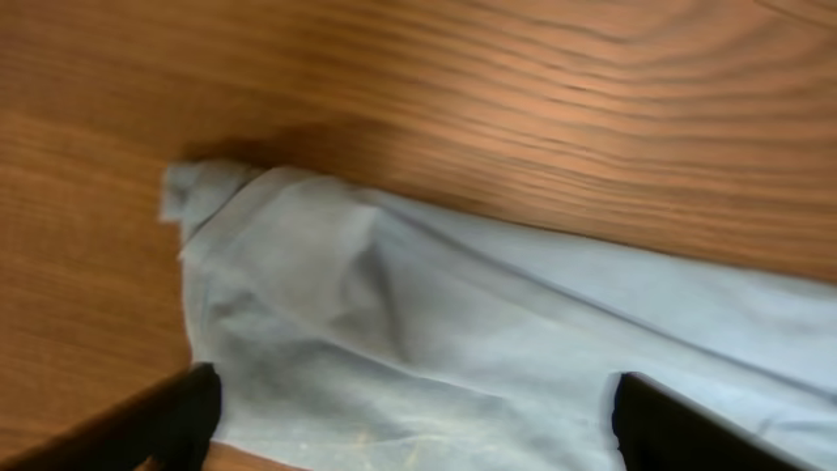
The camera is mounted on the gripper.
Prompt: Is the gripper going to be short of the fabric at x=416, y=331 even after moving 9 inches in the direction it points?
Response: No.

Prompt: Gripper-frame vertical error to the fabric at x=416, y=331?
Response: Down 2.5 inches.

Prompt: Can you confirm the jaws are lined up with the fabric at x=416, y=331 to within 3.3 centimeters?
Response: No.

